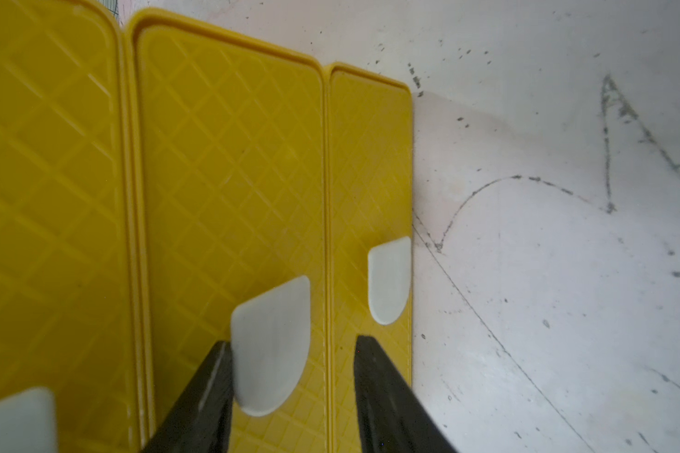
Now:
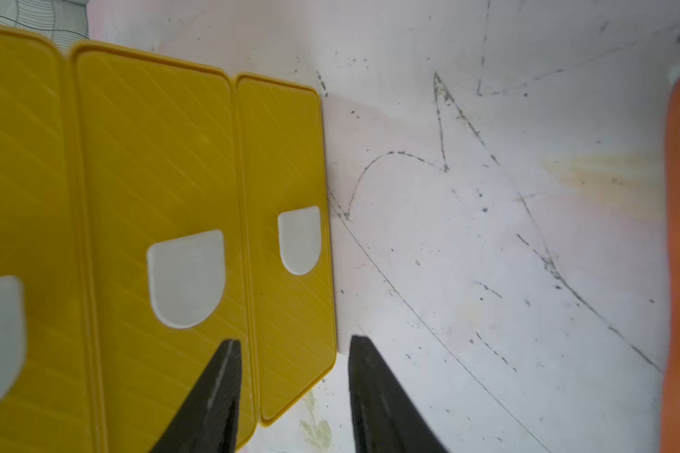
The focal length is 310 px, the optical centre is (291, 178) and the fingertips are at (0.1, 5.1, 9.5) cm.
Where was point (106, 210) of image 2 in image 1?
[172, 259]
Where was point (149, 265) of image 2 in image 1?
[233, 335]
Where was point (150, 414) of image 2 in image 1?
out of view
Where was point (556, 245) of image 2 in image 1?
out of view
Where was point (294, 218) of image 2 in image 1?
[385, 254]
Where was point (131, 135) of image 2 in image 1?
[206, 150]
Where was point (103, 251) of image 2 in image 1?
[167, 318]
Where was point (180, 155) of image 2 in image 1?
[263, 176]
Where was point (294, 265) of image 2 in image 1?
[382, 313]
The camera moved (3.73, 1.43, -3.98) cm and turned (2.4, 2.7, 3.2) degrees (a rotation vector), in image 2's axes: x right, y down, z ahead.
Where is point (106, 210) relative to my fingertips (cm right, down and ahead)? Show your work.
In image 1: (172, 259)
Lens distortion: small
Without the rotation = (172, 259) rotated by (-2.4, -2.7, -3.2) degrees = (159, 282)
Parallax in y = 282 - 210 = 72 px
Pixels from centre = 282 - 178 = 104 px
Depth = (focal length × move down - pixels from centre × move ahead) / parallax = (310 × 1.43 - 104 × (-3.98)) / 72 = (443.3 - (-413.92)) / 72 = 857.22 / 72 = 11.9 cm
Right of the camera = (x - centre x) × depth / focal length = (106 - 291) × 11.9 / 310 = -7.1 cm
Down from the camera = (y - centre y) × depth / focal length = (210 - 178) × 11.9 / 310 = 1.2 cm
From the fingertips = (right, down, depth) - fingertips = (-7.1, 1.2, 11.9) - (0.1, 5.1, 9.5) = (-7.2, -3.9, 2.4) cm
Between the fingers? no
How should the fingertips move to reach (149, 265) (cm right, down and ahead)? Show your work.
In image 1: (233, 335)
Lens distortion: small
Without the rotation = (233, 335) rotated by (-2.4, -2.7, -3.2) degrees = (226, 357)
Parallax in y = 357 - 265 = 92 px
Pixels from centre = 357 - 178 = 179 px
Depth = (focal length × move down - pixels from centre × move ahead) / parallax = (310 × 1.43 - 179 × (-3.98)) / 92 = (443.3 - (-712.42)) / 92 = 1155.72 / 92 = 12.6 cm
Right of the camera ≈ -5.8 cm
Down from the camera ≈ 3.3 cm
From the fingertips = (right, down, depth) - fingertips = (-5.8, 3.3, 12.6) - (0.1, 5.1, 9.5) = (-5.9, -1.8, 3.1) cm
Between the fingers? no
